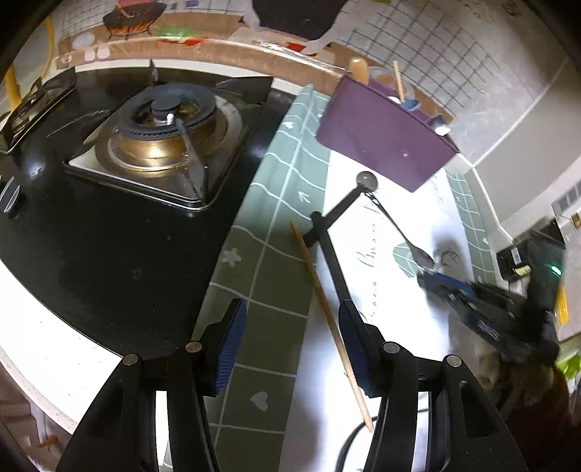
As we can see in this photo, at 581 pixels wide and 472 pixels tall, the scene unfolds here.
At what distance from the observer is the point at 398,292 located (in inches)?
8.35

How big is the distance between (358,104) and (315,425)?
1.050 feet

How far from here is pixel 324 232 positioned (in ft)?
0.702

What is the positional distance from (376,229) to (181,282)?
205 millimetres

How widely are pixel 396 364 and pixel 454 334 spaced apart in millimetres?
245

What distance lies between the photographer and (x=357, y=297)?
0.635ft

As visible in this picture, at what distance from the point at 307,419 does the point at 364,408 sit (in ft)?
0.174

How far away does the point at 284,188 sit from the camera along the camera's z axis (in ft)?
0.682

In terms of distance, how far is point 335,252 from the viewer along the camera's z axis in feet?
0.682

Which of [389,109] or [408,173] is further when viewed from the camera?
[408,173]

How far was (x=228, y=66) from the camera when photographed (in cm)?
32.8

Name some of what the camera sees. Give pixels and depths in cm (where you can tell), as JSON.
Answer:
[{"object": "green-and-white grid-patterned mat", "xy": [276, 189], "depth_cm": 20.1}, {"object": "thin wooden chopstick", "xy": [327, 316], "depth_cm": 17.6}, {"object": "white kitchen counter", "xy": [33, 349]}, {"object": "black gas hob", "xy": [109, 225], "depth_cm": 14.0}, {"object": "purple plastic utensil holder", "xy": [381, 134], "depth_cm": 24.0}]

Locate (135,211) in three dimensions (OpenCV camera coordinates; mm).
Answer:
(-131, -29, 154)

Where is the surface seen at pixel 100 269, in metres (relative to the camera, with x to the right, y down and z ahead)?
(-0.147, 0.019, 0.125)

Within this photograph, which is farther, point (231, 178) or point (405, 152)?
point (405, 152)

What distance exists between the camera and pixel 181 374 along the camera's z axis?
58 mm

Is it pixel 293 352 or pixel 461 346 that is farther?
pixel 461 346

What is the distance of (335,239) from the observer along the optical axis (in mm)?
215
